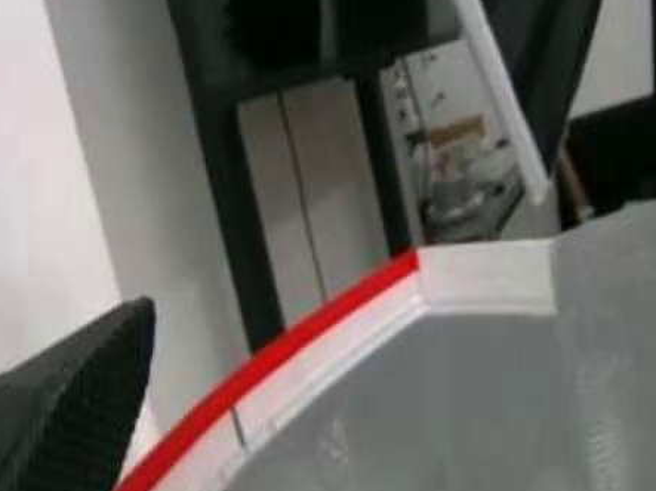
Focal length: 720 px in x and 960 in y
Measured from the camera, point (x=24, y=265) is 0.88 m away.
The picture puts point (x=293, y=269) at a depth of 1.13 m.
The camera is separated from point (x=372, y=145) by 1.36 m.
